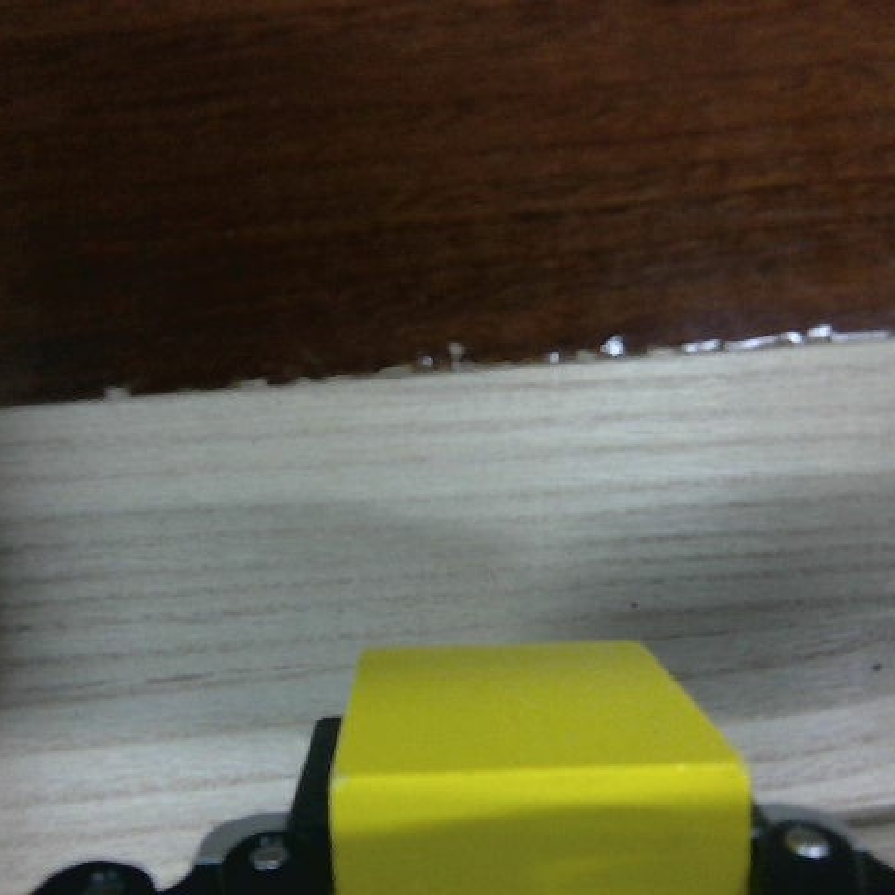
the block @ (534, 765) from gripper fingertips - 57 millimetres
